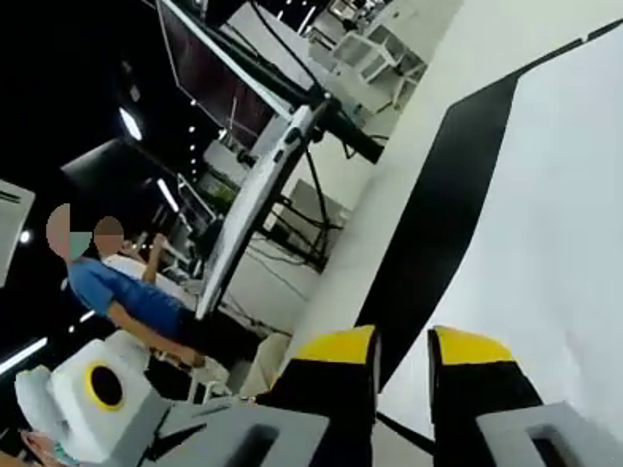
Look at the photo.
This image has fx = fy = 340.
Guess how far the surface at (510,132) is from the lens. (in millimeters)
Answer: 218 mm.
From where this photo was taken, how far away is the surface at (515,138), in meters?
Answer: 0.210 m.
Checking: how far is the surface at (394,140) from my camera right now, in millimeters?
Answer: 461 mm.
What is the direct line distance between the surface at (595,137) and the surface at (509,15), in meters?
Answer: 0.327 m.
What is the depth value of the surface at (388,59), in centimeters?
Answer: 260.0 cm.
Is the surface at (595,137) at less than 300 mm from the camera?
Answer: Yes.
